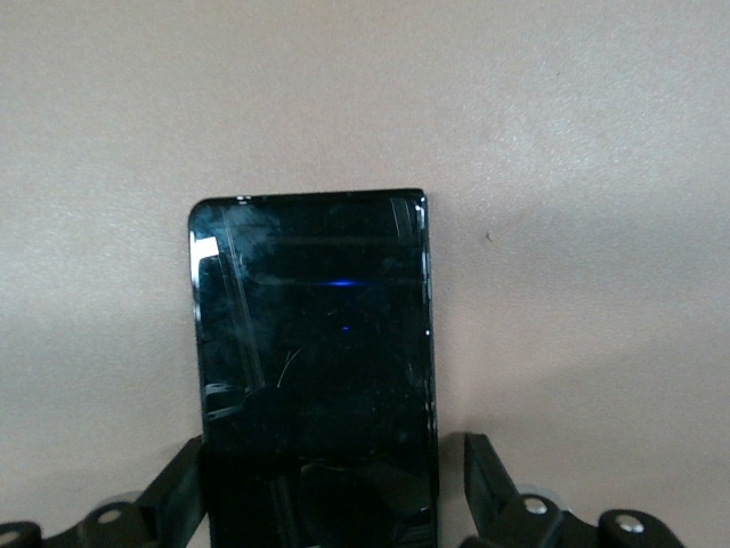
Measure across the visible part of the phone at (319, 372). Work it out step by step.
Physical span ~ 6.9 cm
Opposite edges: (199, 378), (433, 367)
Apparent span = sqrt((433 - 199)**2 + (378 - 367)**2) = 234 px
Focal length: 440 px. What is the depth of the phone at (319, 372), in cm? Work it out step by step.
Distance from the camera = focal length * physical span / apparent span = 440 * 6.9 / 234 = 13.0 cm
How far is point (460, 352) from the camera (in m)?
0.142
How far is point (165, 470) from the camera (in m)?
0.127
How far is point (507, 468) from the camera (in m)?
0.145
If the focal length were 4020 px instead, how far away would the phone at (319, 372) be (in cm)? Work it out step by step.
Distance from the camera = focal length * physical span / apparent span = 4020 * 6.9 / 234 = 118.5 cm
